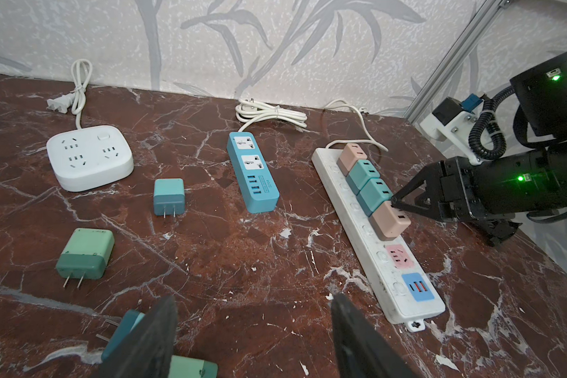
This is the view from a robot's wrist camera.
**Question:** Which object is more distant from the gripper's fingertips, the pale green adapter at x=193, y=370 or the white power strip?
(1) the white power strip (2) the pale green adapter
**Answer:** (1) the white power strip

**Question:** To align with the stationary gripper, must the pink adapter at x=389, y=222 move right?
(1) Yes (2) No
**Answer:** (2) No

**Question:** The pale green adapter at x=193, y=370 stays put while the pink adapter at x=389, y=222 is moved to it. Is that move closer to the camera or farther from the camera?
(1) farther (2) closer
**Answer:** (2) closer

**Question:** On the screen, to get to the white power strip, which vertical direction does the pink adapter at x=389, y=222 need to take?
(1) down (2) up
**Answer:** (1) down

